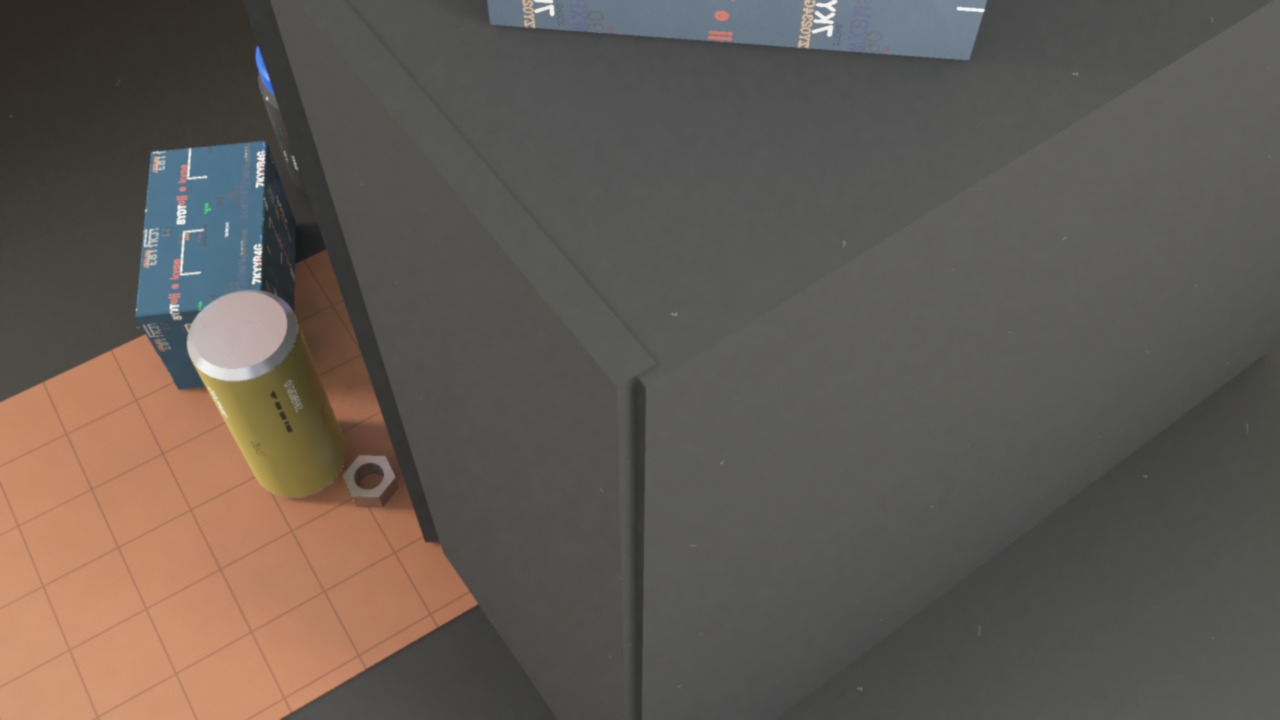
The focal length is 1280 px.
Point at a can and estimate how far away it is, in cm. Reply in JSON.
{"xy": [268, 391], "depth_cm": 62.2}
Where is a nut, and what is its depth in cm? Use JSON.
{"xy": [364, 470], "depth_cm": 72.0}
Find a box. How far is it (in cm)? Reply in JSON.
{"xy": [210, 241], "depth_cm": 71.7}
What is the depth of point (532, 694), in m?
0.660
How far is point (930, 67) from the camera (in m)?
0.331
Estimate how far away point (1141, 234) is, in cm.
42.8
